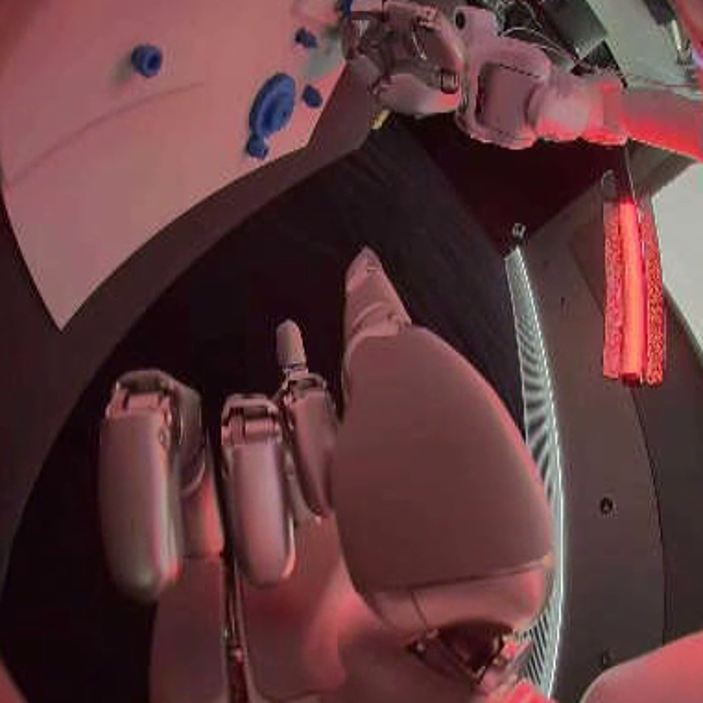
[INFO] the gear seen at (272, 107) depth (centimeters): 20.1
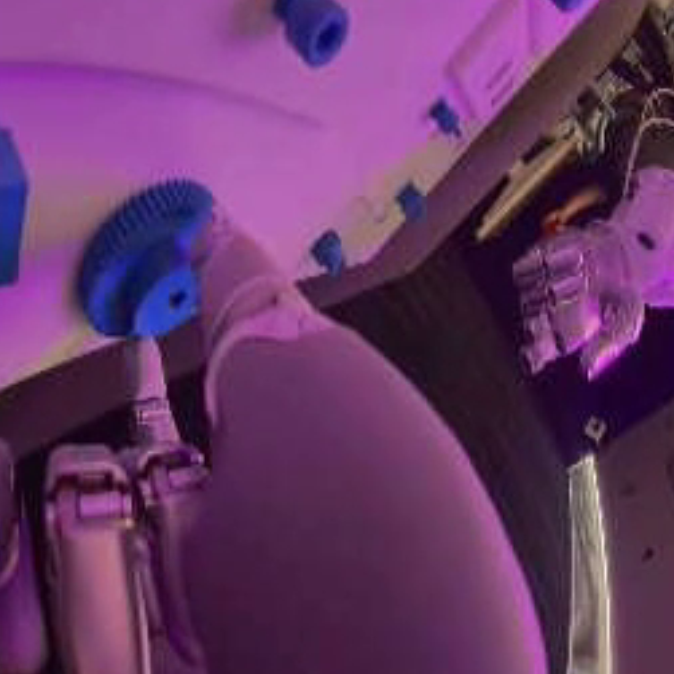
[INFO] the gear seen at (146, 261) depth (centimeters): 10.4
